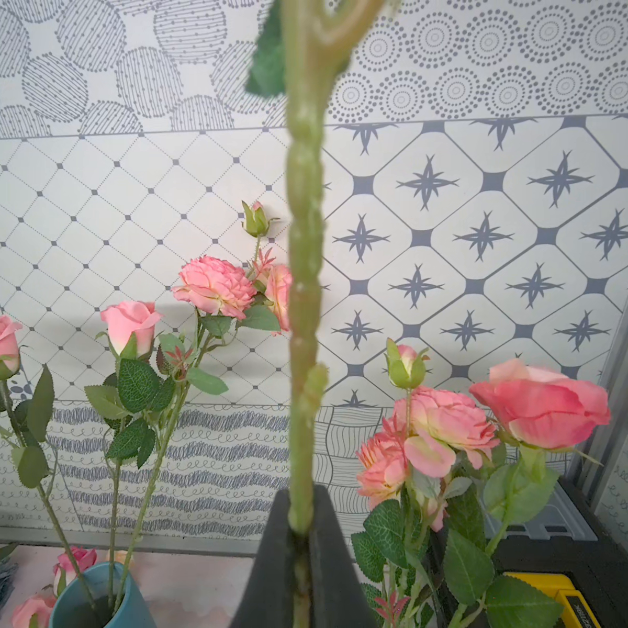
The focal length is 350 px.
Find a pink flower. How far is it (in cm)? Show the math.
Position in the image: (217, 289)
Endpoints: (180, 270), (251, 302)
Size in pixels = √((251 − 180)² + (302 − 270)²) = 78 px
Real size ≈ 6.9 cm
Distance from the camera = focal length × real size ÷ size in pixels = 350 × 6.9 ÷ 78 = 31.0 cm
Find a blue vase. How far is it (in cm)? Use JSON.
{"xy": [67, 605], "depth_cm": 33.9}
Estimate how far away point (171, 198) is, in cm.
40.6
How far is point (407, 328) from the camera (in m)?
0.449
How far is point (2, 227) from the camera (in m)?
0.434
